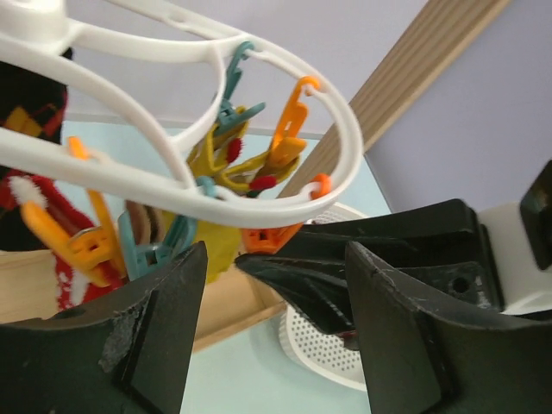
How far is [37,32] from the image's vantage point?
13.2 centimetres

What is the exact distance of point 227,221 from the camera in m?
0.140

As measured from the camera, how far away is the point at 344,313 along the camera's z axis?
0.208m

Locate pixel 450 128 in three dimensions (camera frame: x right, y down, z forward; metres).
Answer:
(0.436, -0.205, 0.851)

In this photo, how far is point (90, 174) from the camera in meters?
0.122

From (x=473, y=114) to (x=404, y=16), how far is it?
283 mm

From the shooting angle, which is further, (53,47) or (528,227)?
(528,227)

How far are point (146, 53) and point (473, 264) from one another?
0.196 metres

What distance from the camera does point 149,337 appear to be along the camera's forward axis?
3.37 inches

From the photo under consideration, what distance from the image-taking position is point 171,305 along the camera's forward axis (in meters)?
0.102

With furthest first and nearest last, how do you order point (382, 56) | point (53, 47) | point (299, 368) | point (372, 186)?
point (372, 186) > point (382, 56) > point (299, 368) > point (53, 47)

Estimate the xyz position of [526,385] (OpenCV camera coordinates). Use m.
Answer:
(0.033, 0.024, 0.045)

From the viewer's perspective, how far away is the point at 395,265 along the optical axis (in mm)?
189

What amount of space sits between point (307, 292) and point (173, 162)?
0.367ft

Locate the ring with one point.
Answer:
[260,201]

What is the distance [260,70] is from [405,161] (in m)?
0.512

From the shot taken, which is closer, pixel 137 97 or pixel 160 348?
pixel 160 348

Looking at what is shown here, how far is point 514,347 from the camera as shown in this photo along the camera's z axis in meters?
0.046
